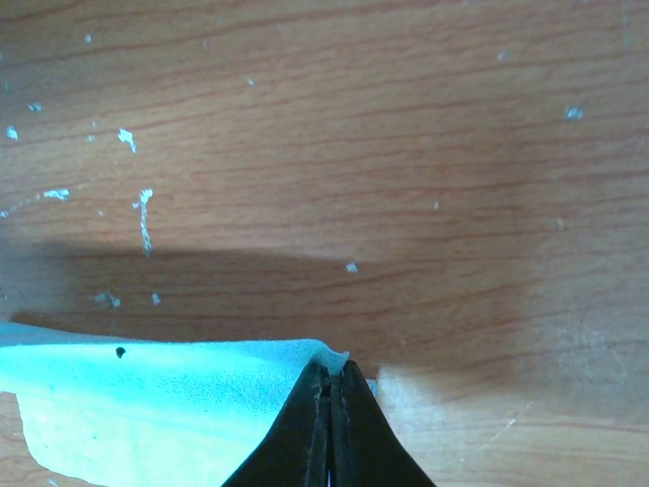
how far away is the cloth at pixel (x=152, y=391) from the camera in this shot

4.9 inches

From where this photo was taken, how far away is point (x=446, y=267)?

3.8 inches

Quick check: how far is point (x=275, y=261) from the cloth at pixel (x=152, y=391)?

2.4 inches

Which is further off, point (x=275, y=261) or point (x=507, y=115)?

Point (x=275, y=261)

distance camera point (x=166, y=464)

5.4 inches

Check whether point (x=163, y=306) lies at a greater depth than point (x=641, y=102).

Yes

